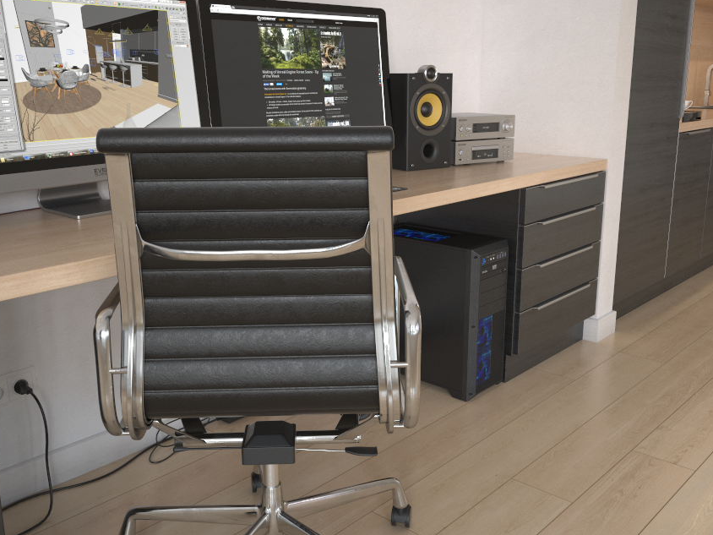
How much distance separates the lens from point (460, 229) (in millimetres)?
2686

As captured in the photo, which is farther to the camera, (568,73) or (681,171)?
(681,171)

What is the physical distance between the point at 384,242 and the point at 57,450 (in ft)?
4.08

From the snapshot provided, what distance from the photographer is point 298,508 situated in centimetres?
165

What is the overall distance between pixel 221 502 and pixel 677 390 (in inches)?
63.8

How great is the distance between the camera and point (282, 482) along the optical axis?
2.04 meters

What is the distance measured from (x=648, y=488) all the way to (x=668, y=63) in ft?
6.52

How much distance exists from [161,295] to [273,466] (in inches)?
18.7

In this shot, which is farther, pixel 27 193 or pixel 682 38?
pixel 682 38

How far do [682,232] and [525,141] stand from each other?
111 cm

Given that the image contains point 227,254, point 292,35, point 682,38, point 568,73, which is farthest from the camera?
point 682,38

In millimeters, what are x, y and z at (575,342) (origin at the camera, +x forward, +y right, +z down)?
(3080, 898, 308)

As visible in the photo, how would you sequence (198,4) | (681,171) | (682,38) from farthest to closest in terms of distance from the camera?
(681,171) > (682,38) > (198,4)

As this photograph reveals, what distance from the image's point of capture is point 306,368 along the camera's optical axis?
4.54ft

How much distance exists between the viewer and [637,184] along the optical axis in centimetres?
318

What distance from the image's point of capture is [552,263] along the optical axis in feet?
8.92

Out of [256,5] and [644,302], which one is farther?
[644,302]

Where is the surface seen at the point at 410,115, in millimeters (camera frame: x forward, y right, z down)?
(2524, 181, -513)

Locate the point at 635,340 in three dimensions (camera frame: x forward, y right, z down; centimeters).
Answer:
(311, 116, 30)

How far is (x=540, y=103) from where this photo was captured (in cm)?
307

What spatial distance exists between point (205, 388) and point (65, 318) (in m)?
0.78

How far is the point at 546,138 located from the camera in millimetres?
3078

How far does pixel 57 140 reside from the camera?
170cm
